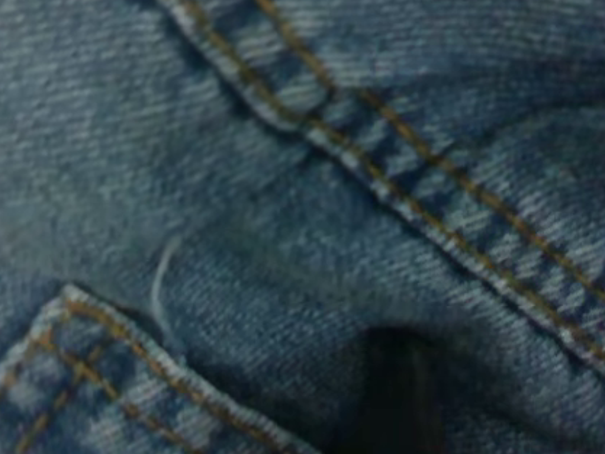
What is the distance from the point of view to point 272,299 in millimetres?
115

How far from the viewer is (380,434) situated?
0.098 m

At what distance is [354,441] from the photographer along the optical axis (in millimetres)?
97

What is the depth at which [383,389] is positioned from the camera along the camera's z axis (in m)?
0.108

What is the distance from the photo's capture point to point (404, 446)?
96 mm

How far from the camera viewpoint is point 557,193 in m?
0.110

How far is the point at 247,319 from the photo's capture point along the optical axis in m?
0.114

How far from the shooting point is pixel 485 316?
110 millimetres
